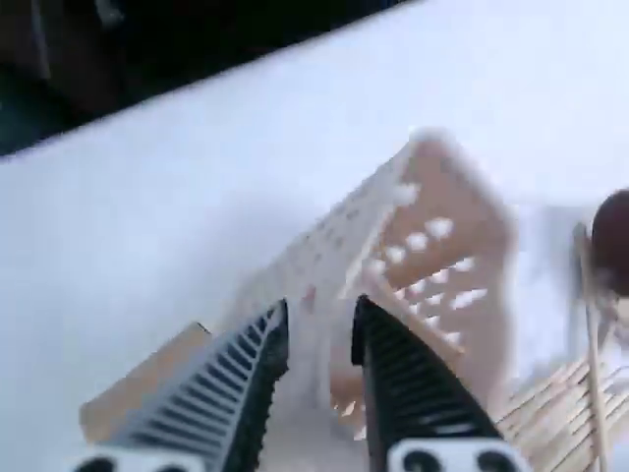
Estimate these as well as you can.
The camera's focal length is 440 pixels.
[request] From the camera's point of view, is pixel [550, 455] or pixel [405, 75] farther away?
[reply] pixel [405, 75]
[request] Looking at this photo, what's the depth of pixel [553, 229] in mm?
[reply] 299
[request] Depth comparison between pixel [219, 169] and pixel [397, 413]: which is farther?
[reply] pixel [219, 169]
